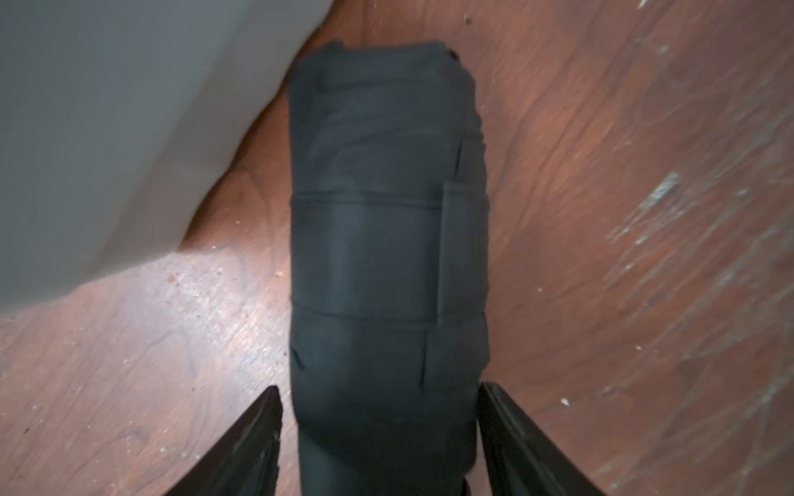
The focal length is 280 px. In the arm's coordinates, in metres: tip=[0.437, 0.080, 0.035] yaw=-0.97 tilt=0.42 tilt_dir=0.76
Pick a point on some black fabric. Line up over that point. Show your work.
Black fabric: at (351, 199)
Where the gripper would land: (384, 402)
Offset right in the picture ≈ -0.008 m
Offset up in the picture ≈ 0.063 m
Picture right, in the arm's axes = (cos(yaw), sin(yaw)) = (cos(-0.97), sin(-0.97)) = (0.565, -0.825)
Picture up, in the arm's axes = (-sin(yaw), cos(yaw)) = (0.825, 0.565)
Move = offset right * picture right + offset up * picture up = -0.008 * (0.565, -0.825) + 0.063 * (0.825, 0.565) = (0.047, 0.042) m
Target = tip + move = (0.437, 0.080) + (0.047, 0.042) = (0.484, 0.122) m
Distance to move = sqrt(0.047^2 + 0.042^2) = 0.063 m
Lined up already (within 0.02 m)? 0.063 >= 0.02, so no
